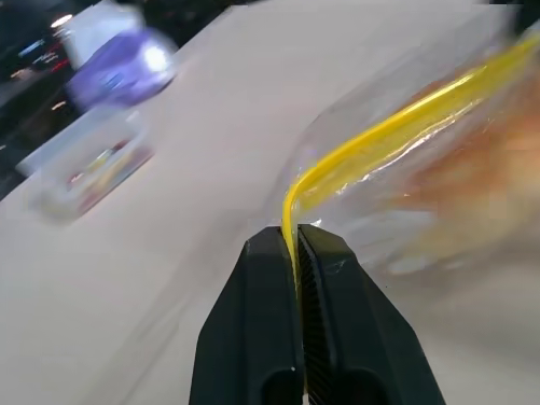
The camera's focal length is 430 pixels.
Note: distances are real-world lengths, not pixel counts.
Prompt: How much distance lies between the point at (340, 292) and the point at (287, 212), point to point? Reply in plain English.
Response: approx 33 mm

Prompt: Estimate depth: the point at (84, 108). Reply in plain English.
Response: It's about 513 mm away.

Prompt: Could you check which is nearer to the camera, the point at (407, 339) or the point at (287, 212)? Reply in plain English.
Response: The point at (407, 339).

Prompt: How much distance separates the camera from the point at (128, 65)? Reply in plain English.
Response: Estimated at 496 mm.

Prompt: For this image, is the camera closer to the point at (182, 320) or not, when compared with the point at (135, 142)?
Response: Yes.

Prompt: Estimate the distance from the camera to the point at (340, 292). Reply in plain English.
Response: That's 70 mm.

